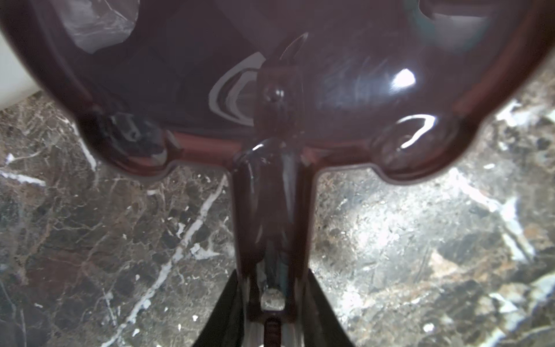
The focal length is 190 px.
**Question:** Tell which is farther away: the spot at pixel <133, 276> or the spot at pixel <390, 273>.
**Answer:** spot at pixel <133, 276>

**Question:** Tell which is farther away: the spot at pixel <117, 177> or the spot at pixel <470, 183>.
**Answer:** spot at pixel <117, 177>

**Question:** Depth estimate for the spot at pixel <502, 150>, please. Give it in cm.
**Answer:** 9.7

